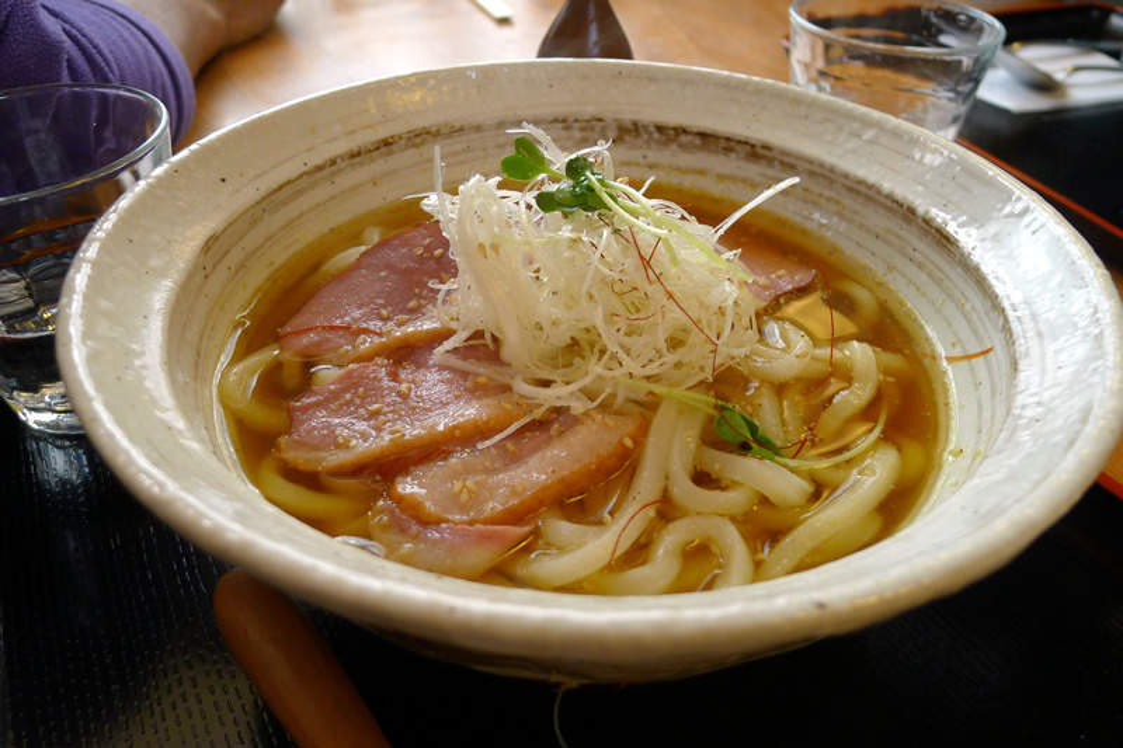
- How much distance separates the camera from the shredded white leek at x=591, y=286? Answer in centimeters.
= 21.9
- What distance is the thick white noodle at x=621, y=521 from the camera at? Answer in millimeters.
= 206
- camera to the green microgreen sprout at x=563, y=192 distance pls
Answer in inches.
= 8.7
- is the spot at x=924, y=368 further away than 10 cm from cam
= Yes
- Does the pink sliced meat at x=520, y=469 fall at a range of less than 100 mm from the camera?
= No
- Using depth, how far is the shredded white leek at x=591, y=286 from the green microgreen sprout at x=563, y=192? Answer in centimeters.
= 2.2
